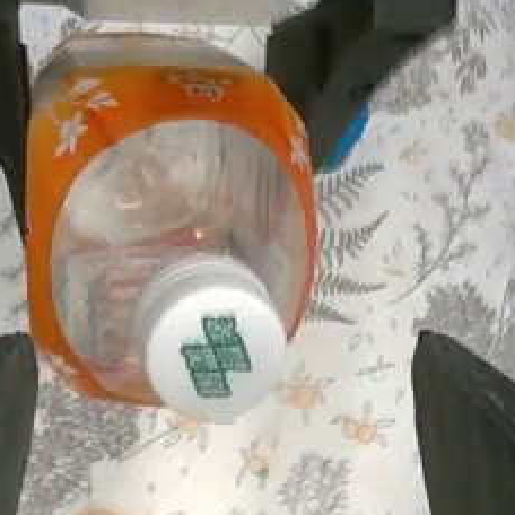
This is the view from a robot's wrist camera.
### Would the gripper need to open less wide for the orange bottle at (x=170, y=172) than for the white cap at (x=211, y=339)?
no

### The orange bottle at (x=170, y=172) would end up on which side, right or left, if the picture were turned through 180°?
right

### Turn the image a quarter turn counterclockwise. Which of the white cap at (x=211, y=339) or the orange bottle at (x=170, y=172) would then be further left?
the orange bottle

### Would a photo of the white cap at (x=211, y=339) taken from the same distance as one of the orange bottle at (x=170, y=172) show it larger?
no

